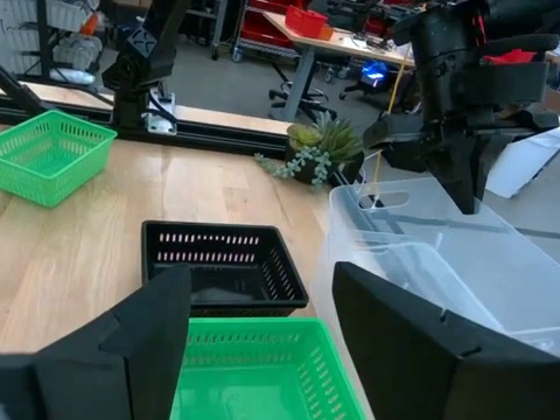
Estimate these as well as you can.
What is the separation between the fingertips and the black basket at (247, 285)? Use centimeters. The black basket is 33cm away.
